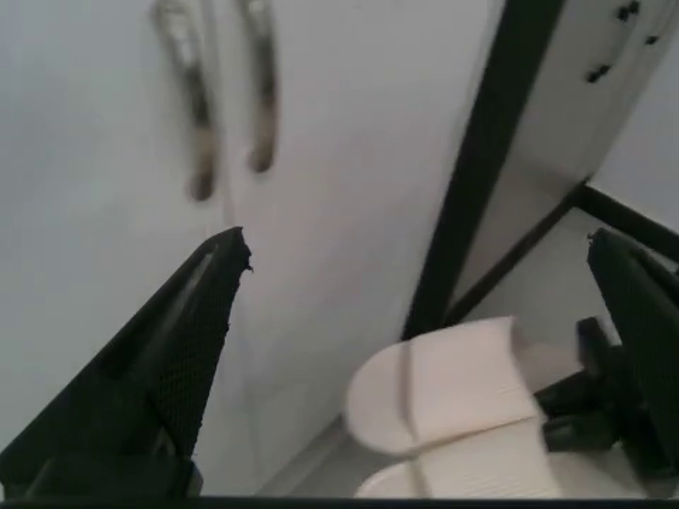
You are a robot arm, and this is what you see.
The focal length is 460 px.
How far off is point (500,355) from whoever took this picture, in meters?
It's 0.300m away.
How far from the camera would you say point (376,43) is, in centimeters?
Its depth is about 28.3cm.
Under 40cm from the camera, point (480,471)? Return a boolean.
true
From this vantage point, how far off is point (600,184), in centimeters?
Roughly 115.5cm from the viewpoint.
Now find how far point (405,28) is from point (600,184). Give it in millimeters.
Looks like 1078mm.
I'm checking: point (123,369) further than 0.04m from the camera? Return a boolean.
true
